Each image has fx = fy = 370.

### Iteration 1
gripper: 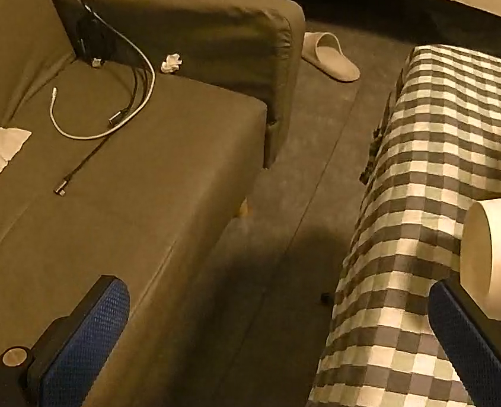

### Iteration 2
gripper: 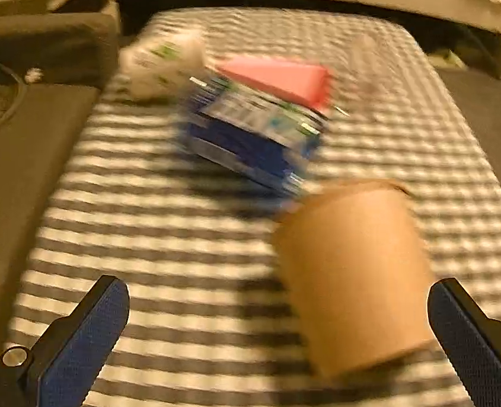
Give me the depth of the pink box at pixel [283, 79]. It's about 28.2 centimeters away.
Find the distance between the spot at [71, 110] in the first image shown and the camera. About 57.2 centimeters.
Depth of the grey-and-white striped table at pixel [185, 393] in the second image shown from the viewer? The depth is 18.6 centimeters.
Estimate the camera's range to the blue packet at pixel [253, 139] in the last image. Depth: 23.8 centimeters.
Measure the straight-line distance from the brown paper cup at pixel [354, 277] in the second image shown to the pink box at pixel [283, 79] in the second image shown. Straight line: 18.4 centimeters.
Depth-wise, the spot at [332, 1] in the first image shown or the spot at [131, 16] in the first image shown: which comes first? I'd say the spot at [131, 16] in the first image shown.
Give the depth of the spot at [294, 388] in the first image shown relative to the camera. The spot at [294, 388] in the first image shown sits about 57.9 centimeters away.
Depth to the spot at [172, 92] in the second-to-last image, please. Estimated at 57.6 centimeters.
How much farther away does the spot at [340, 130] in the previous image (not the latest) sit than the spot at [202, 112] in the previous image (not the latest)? The spot at [340, 130] in the previous image (not the latest) sits 36.6 centimeters further back.
